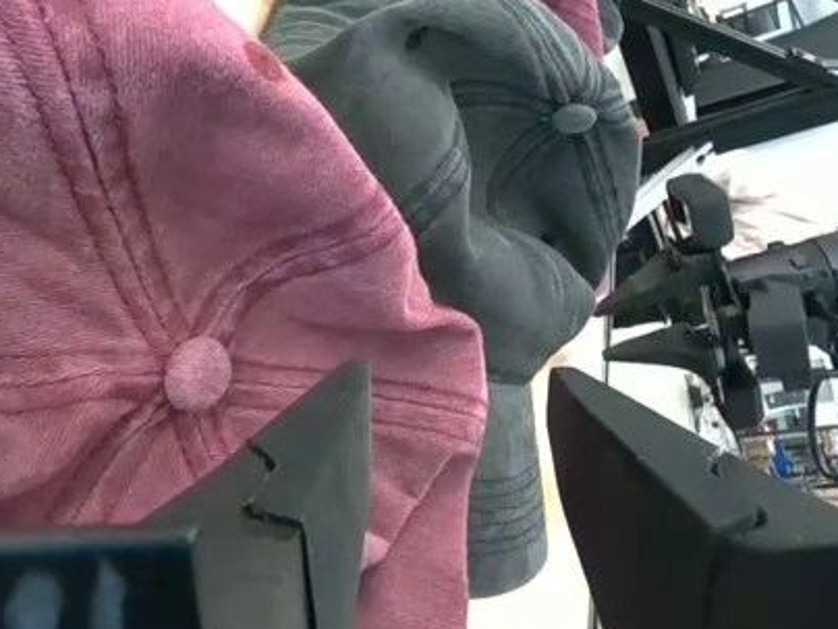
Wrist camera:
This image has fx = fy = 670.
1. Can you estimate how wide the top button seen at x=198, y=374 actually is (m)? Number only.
0.014
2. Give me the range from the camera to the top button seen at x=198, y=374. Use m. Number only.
0.138
